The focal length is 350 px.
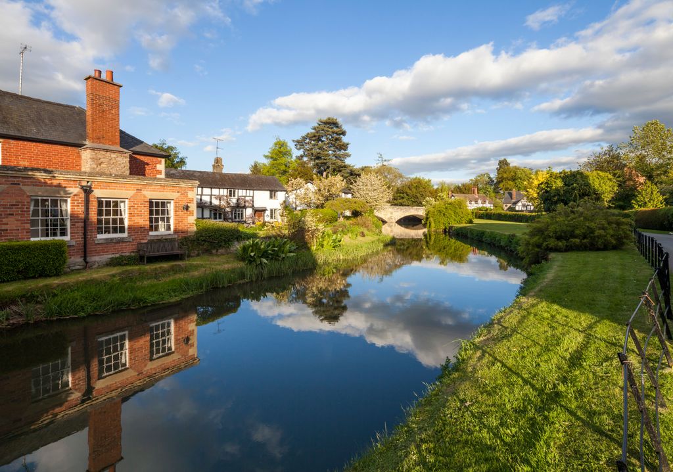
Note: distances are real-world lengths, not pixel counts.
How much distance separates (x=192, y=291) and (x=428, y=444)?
38.1 ft

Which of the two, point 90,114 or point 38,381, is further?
point 90,114

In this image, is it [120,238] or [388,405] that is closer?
[388,405]

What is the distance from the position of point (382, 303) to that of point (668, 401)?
31.0 ft

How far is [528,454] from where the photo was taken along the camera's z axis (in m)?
3.83

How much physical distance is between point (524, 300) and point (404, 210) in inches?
2021

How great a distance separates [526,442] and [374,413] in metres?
2.72

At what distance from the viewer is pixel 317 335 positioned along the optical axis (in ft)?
33.4

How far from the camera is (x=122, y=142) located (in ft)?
65.3

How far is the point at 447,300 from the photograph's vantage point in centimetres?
1384

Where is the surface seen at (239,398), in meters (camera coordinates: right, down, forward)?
(-1.87, 3.12, 6.73)

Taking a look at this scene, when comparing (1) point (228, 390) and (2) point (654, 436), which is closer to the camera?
(2) point (654, 436)

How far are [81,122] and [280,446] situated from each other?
21.6 metres

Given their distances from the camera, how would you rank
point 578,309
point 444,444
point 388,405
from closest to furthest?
point 444,444 < point 388,405 < point 578,309

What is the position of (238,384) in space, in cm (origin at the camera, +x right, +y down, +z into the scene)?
(-204, 310, 732)

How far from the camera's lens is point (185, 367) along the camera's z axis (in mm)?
8039

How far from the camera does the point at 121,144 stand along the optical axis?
19.6 metres

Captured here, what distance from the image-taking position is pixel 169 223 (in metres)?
16.9

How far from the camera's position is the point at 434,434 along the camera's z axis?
4555 mm

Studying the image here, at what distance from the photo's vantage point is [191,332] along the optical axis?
1009 centimetres

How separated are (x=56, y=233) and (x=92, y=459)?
11.6 m

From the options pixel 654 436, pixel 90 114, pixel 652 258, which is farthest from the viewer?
pixel 90 114

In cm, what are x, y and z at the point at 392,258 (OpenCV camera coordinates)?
(414, 164, 2605)
